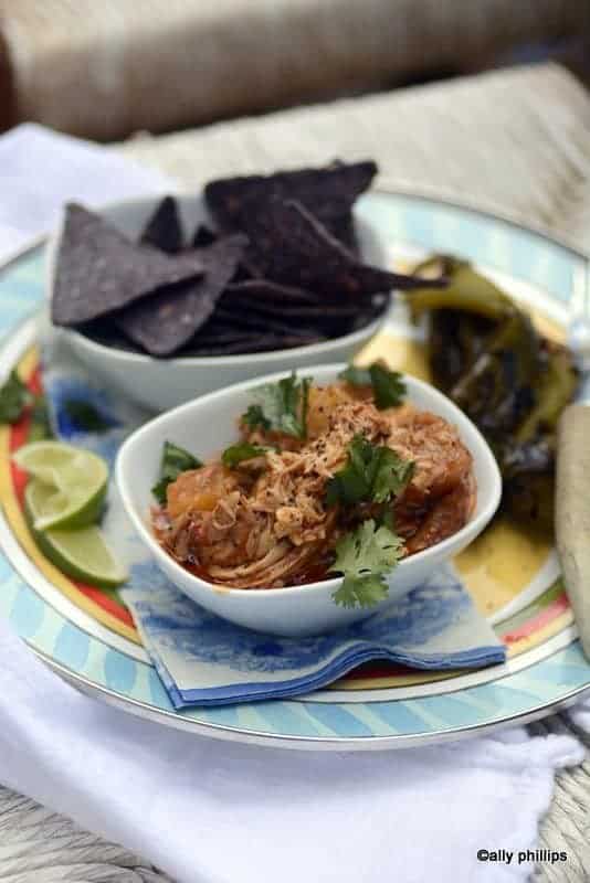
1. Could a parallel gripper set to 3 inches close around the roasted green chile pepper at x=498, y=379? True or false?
True.
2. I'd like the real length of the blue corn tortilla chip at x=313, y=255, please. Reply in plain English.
It's about 2.7 inches long.
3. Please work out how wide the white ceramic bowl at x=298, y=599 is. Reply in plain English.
Probably around 4.4 inches.
